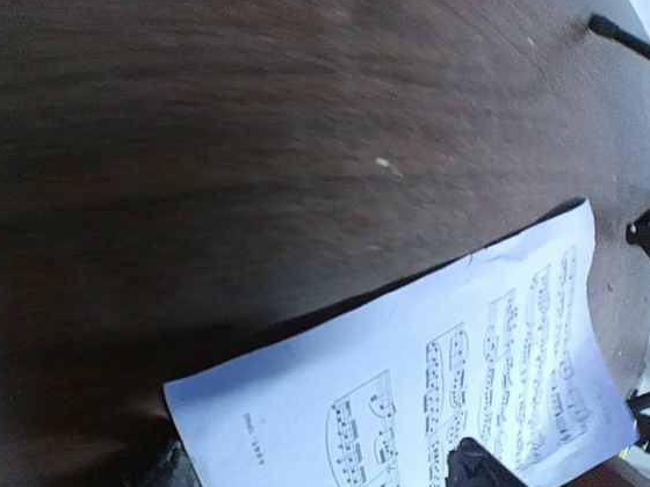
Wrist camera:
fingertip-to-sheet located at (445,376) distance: 0.08 m
